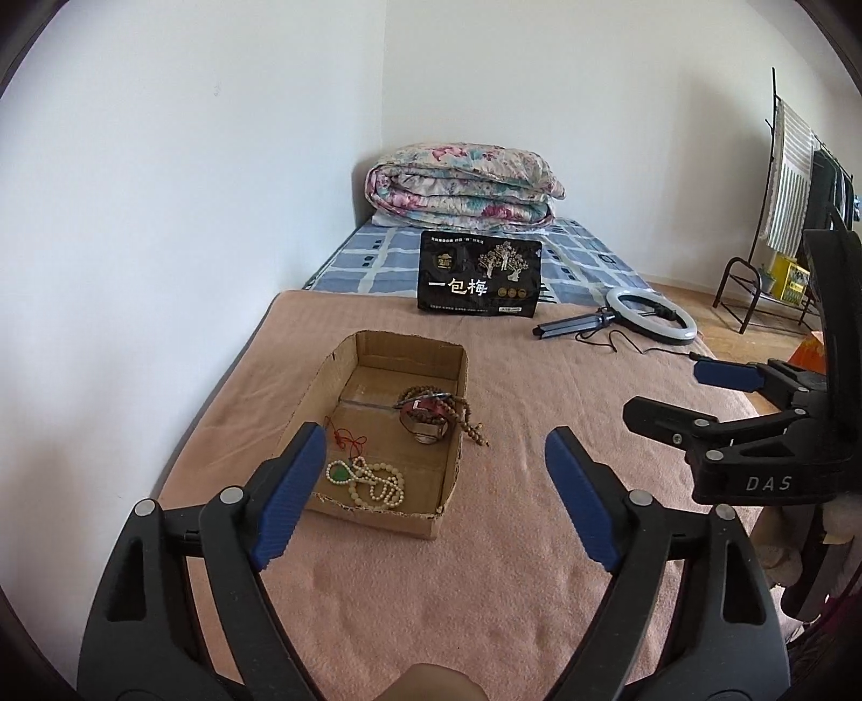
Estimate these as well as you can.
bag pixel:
(480, 277)
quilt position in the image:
(464, 186)
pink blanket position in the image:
(539, 410)
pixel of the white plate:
Not visible.
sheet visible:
Yes.
